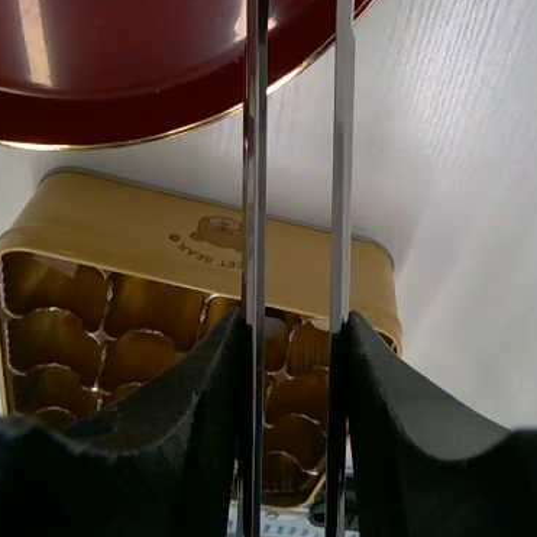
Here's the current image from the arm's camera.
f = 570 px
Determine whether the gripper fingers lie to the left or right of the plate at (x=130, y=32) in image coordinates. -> right
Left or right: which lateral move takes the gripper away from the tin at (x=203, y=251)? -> right
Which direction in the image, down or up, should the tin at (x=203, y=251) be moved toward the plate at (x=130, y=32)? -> up
